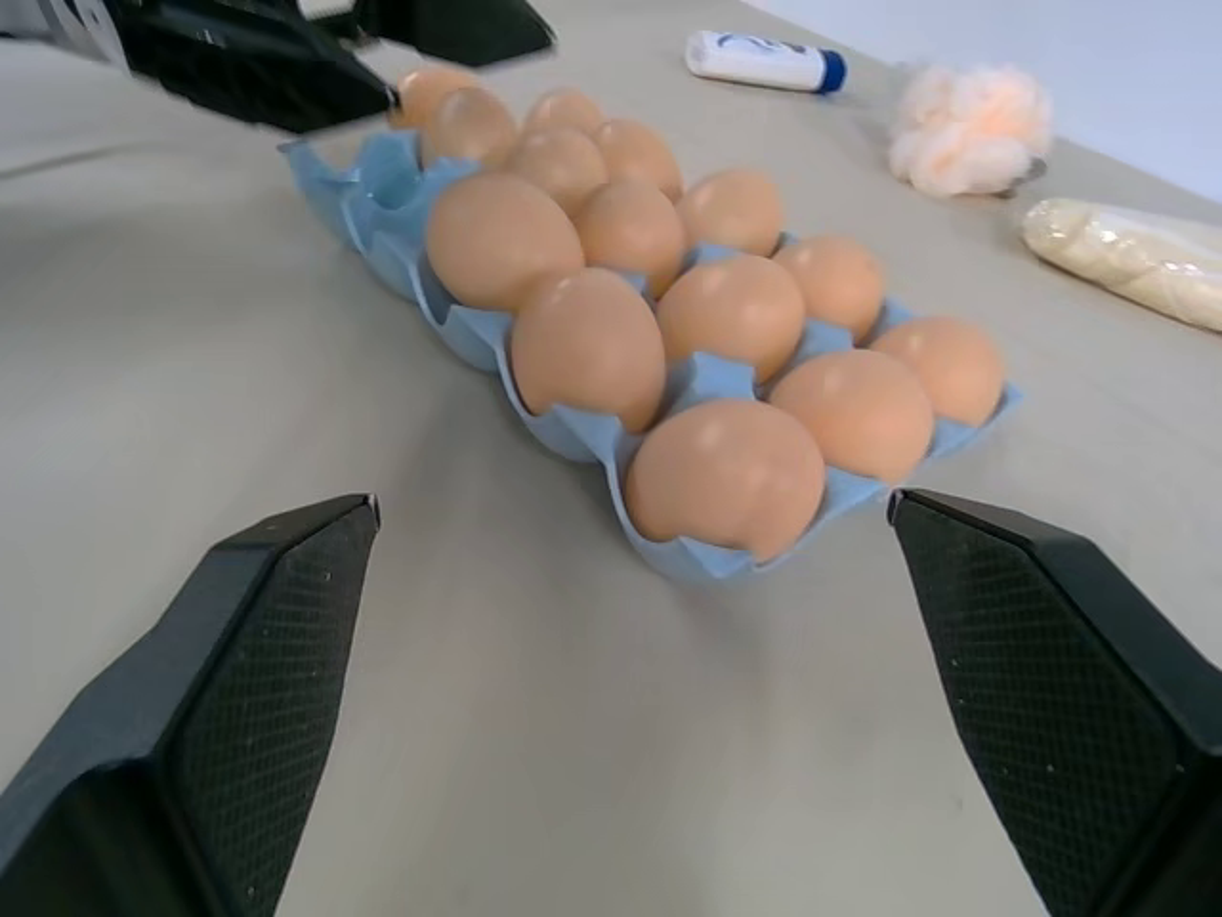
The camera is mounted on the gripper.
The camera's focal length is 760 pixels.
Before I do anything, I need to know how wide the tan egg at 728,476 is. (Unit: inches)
1.7

